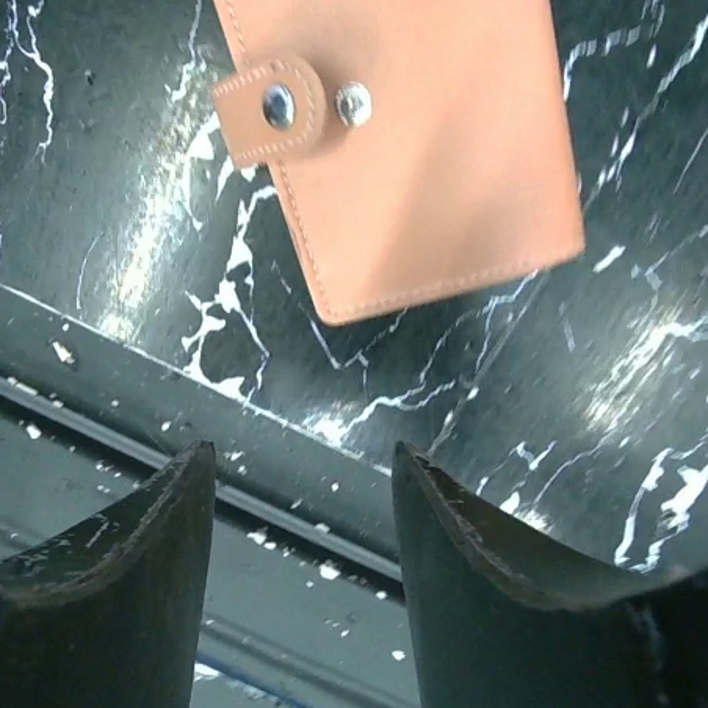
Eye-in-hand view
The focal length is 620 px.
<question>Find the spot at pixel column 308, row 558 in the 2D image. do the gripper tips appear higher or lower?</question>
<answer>higher</answer>
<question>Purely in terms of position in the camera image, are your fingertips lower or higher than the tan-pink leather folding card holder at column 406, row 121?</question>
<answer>lower</answer>
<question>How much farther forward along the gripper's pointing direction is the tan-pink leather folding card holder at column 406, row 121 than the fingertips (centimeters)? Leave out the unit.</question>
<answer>6.1</answer>
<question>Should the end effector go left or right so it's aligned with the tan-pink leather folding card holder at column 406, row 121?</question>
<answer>right</answer>
